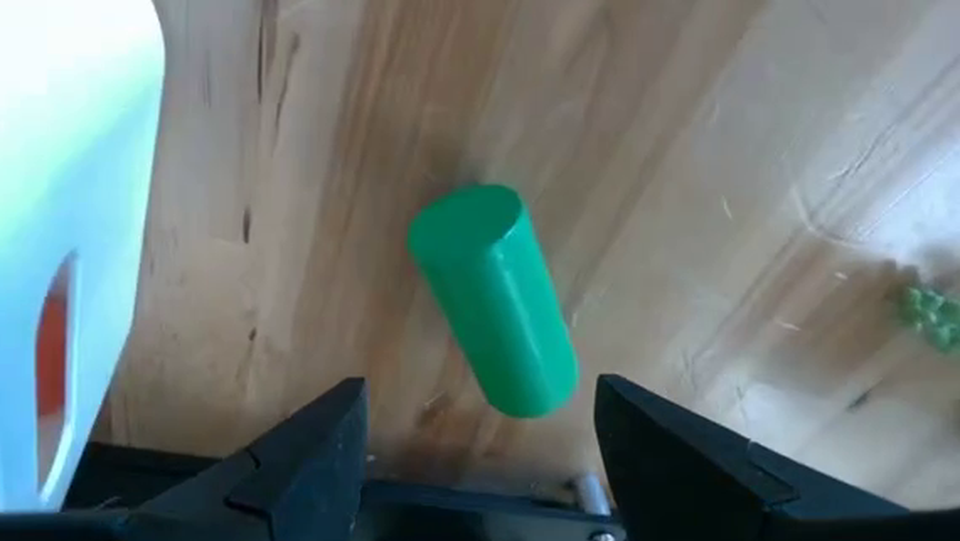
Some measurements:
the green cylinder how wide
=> About 0.029 m.
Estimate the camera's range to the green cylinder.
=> Depth: 0.128 m.
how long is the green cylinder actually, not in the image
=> Approximately 0.068 m.
